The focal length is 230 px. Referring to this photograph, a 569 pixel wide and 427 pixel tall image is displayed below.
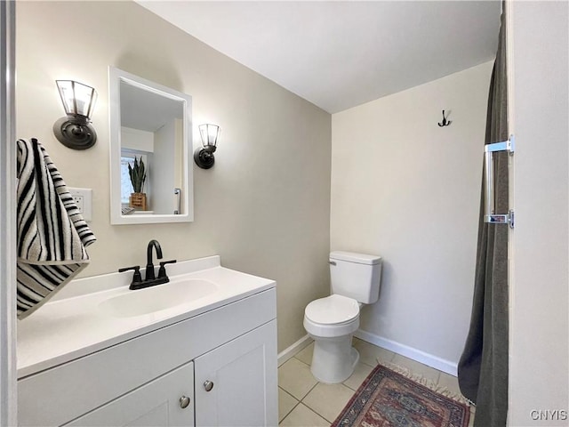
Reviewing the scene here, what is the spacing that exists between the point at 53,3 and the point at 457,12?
178 centimetres

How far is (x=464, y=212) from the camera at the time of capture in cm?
163

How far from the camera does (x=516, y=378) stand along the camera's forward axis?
19.6 inches

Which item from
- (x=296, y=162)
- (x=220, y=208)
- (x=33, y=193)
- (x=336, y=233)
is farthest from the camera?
(x=336, y=233)

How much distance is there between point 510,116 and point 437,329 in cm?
173

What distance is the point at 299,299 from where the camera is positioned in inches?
77.7

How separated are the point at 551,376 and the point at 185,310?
3.00ft

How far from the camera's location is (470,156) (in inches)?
62.9

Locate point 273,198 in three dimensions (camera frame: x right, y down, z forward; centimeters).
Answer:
(-8, -11, 176)

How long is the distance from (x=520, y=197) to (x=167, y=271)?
1.34 m

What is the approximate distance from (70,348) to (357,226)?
198cm

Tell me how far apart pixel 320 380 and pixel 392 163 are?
1.74 metres

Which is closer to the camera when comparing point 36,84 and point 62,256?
point 62,256

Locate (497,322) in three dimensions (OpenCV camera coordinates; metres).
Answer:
(0.77, 0.39, 0.84)

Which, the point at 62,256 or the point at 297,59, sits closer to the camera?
the point at 62,256

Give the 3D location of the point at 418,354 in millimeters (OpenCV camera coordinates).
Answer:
(1055, 1111, 1831)

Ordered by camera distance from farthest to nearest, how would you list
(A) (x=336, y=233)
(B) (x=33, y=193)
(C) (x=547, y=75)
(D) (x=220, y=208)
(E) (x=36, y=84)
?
(A) (x=336, y=233) > (D) (x=220, y=208) > (E) (x=36, y=84) > (B) (x=33, y=193) > (C) (x=547, y=75)

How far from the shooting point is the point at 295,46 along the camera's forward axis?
1.40 meters

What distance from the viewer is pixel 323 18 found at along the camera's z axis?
1.19 meters

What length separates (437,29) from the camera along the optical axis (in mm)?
1262

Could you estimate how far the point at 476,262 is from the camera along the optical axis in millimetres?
1510

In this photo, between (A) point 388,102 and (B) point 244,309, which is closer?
(B) point 244,309

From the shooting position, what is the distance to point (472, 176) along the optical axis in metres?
1.59
